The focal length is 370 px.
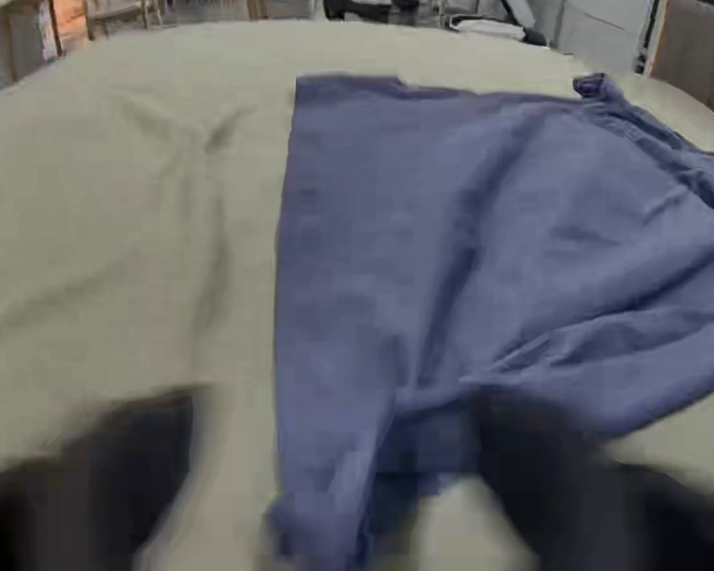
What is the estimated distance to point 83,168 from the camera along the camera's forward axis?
0.282 metres

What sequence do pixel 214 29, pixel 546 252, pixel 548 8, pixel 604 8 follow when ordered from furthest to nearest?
pixel 548 8, pixel 604 8, pixel 214 29, pixel 546 252

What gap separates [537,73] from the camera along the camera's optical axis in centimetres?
61.5

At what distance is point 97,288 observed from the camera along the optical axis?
0.191m

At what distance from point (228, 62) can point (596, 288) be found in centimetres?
63.0

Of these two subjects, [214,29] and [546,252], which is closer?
[546,252]

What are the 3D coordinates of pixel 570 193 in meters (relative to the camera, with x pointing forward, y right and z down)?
(0.257, 0.174, -0.068)

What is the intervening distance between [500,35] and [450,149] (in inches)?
97.70

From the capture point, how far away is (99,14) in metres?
1.792

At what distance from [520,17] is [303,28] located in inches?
85.89

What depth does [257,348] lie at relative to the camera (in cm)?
18.1

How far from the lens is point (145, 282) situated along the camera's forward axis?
19.9 centimetres

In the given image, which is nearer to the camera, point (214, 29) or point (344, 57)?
point (344, 57)

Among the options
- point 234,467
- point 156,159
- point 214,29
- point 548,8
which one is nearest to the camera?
point 234,467

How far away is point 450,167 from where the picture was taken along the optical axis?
0.925 feet

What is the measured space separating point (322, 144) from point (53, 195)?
260 millimetres

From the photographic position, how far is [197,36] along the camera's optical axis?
2.392 ft

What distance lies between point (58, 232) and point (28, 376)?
130 mm

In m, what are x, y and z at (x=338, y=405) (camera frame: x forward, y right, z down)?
(0.161, -0.008, 0.055)

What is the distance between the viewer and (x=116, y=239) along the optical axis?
22.0cm

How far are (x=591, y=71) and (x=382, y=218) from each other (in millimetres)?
968

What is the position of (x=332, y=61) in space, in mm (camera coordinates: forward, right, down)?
(532, -38, -373)

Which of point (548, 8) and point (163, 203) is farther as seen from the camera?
point (548, 8)
